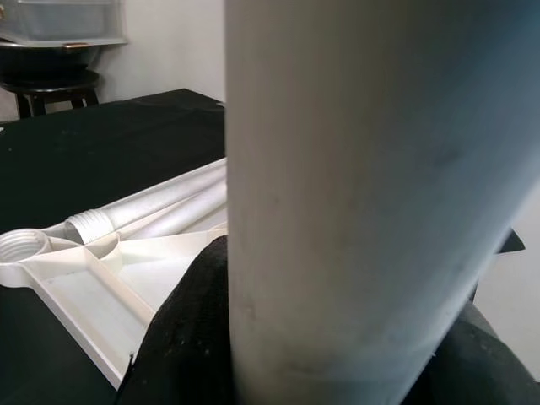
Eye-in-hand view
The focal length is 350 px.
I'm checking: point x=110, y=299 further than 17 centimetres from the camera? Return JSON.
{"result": true}
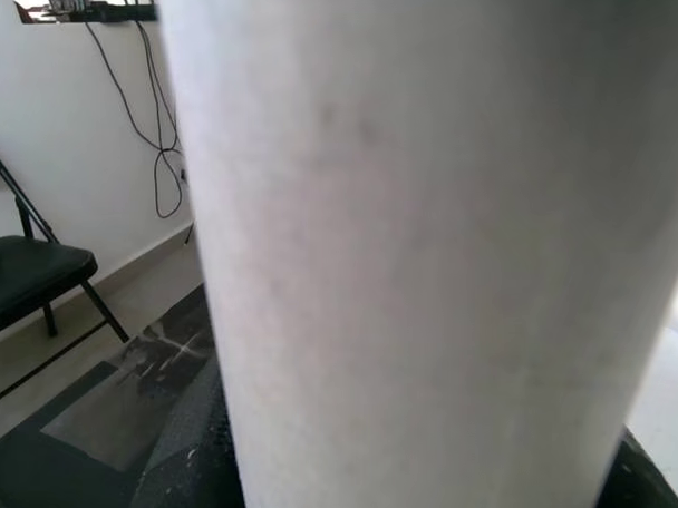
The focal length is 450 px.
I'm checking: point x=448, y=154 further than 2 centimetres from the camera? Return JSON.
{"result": true}
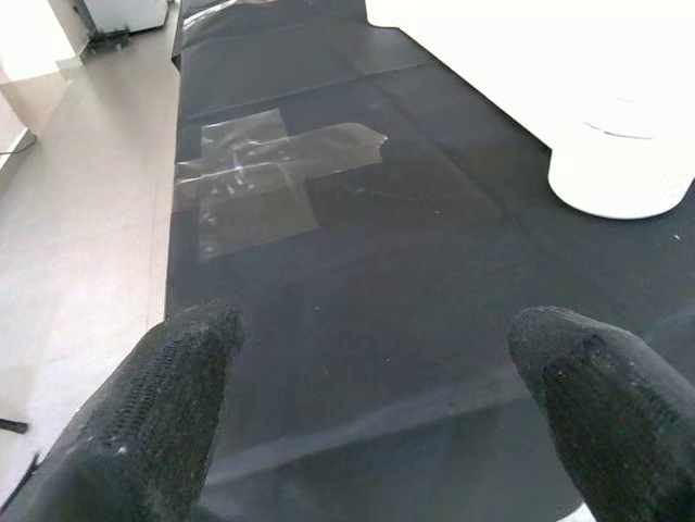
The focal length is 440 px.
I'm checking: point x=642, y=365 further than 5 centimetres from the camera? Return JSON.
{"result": true}
